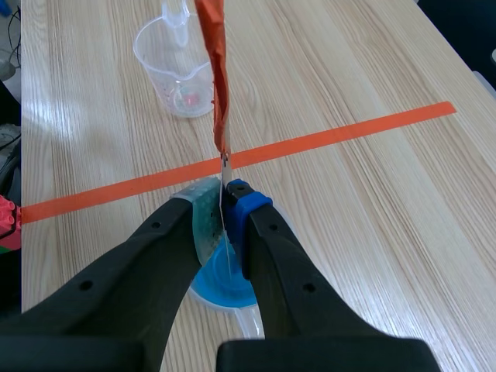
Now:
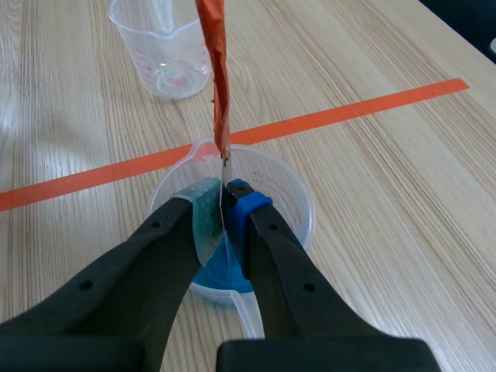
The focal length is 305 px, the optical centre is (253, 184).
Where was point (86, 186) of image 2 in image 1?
[115, 198]
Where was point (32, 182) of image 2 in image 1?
[71, 192]
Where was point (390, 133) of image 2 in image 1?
[378, 156]
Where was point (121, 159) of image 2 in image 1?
[143, 173]
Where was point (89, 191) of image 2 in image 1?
[118, 202]
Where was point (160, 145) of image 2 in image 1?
[177, 161]
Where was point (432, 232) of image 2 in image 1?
[401, 249]
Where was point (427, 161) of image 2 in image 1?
[407, 184]
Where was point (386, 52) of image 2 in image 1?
[384, 71]
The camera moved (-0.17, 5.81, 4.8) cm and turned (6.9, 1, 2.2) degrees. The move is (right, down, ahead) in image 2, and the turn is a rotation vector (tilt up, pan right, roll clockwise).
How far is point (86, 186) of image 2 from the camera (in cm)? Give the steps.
In image 1: (115, 198)
Lens distortion: small
Corrected for the turn = (115, 198) rotated by (-6.9, -1, -2.2) degrees = (108, 241)
Shift in y = 241 - 186 = 55 px
Pixels from centre = 241 - 184 = 57 px
Depth = (focal length * move down - pixels from centre * move ahead) / shift = (305 * 5.81 - 57 * 4.8) / 55 = (1772.05 - 273.6) / 55 = 1498.45 / 55 = 27.2 cm
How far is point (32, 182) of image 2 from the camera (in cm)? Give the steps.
In image 1: (71, 192)
Lens distortion: small
Corrected for the turn = (71, 192) rotated by (-6.9, -1, -2.2) degrees = (63, 237)
Shift in y = 237 - 182 = 55 px
Pixels from centre = 237 - 184 = 53 px
Depth = (focal length * move down - pixels from centre * move ahead) / shift = (305 * 5.81 - 53 * 4.8) / 55 = (1772.05 - 254.4) / 55 = 1517.65 / 55 = 27.6 cm
